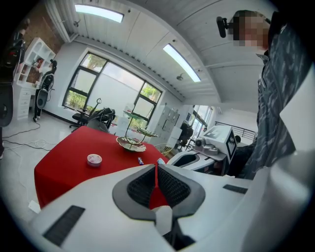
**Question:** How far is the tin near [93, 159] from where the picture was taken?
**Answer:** 258 mm.

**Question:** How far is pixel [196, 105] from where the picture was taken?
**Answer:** 3038 mm.

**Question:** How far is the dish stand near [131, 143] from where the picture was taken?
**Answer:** 590 mm.

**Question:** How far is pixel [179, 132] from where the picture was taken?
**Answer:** 3479 mm.

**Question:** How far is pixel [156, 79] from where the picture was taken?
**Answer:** 2731 mm.

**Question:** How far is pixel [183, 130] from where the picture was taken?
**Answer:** 3663 mm.

